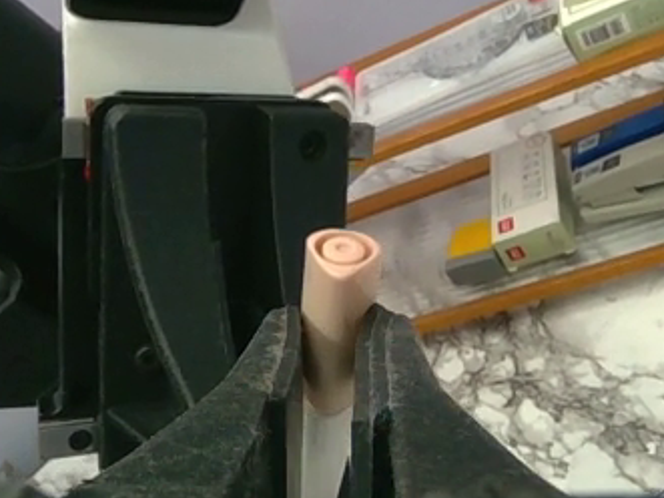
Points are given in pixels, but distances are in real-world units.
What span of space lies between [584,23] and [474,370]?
0.853 feet

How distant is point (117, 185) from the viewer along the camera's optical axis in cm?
19.4

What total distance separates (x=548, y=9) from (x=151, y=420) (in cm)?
50.1

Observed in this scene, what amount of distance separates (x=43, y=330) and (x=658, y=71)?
1.998 feet

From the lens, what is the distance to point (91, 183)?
20.9 cm

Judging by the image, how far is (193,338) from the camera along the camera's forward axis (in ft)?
0.624

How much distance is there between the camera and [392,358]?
116mm

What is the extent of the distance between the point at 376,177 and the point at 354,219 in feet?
0.240

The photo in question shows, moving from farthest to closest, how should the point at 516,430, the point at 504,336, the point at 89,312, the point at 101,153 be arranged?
the point at 504,336 > the point at 516,430 > the point at 89,312 > the point at 101,153

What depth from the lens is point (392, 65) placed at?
27.10 inches

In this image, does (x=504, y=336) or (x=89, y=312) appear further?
(x=504, y=336)

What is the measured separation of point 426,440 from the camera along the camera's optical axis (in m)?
0.089

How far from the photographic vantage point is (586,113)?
2.515 feet

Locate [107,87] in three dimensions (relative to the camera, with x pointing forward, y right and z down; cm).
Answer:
(21.0, -5.3, -3.9)

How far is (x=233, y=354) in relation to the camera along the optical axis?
19.2 cm

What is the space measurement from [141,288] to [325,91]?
50.1 centimetres

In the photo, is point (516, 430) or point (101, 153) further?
point (516, 430)

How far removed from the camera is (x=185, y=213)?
0.647ft

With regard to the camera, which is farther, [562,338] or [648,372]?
[562,338]

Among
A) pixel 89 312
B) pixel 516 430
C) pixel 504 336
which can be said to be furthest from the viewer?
pixel 504 336

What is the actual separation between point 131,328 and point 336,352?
0.091 metres

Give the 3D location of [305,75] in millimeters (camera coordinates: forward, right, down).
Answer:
(882, -25, -176)

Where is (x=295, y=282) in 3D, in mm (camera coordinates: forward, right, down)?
(204, -8, 8)
